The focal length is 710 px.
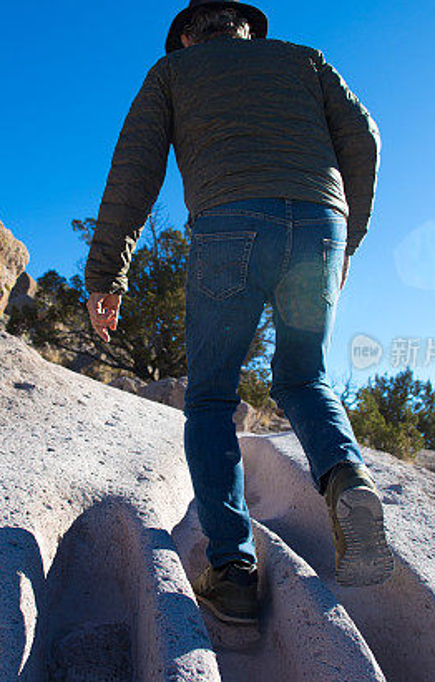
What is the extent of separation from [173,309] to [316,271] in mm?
8767

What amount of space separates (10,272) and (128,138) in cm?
272

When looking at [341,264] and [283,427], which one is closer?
[341,264]

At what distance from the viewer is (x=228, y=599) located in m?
2.09

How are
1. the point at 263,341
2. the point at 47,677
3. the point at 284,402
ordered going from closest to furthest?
the point at 47,677 < the point at 284,402 < the point at 263,341

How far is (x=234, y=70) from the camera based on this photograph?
236cm

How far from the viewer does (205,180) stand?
225 centimetres

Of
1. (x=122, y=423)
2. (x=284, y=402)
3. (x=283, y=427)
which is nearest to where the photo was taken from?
(x=284, y=402)

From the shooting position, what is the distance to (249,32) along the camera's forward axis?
110 inches

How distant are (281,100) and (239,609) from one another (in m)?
1.60

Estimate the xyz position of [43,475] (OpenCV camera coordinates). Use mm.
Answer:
(-604, 467, 2436)

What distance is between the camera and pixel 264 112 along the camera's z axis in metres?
2.29

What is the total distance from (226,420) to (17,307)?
10278 millimetres

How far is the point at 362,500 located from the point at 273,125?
1.18m

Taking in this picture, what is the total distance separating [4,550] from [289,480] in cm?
157

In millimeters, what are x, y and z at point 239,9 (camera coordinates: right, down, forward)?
(82, -1262, 2728)

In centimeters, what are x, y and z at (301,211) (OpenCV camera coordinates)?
(25, -39, 218)

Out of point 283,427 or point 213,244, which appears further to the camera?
point 283,427

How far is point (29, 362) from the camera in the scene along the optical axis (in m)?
3.58

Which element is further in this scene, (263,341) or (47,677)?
(263,341)

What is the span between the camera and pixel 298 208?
7.16ft

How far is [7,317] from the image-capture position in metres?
11.5

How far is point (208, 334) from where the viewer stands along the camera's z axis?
215 cm
